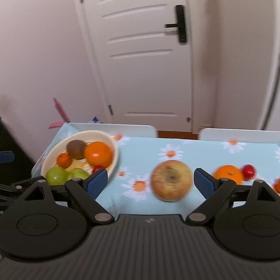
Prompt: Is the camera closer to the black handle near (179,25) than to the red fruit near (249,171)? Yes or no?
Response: No.

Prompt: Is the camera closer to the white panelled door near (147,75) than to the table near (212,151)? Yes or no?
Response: No.

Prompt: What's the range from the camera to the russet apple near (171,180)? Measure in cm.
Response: It's 24.3 cm away.

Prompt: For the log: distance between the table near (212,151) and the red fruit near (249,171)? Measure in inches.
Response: Around 4.0 in.

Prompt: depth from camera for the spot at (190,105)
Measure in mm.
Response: Maybe 1258 mm.

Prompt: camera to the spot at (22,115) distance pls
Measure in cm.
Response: Roughly 69.1 cm.

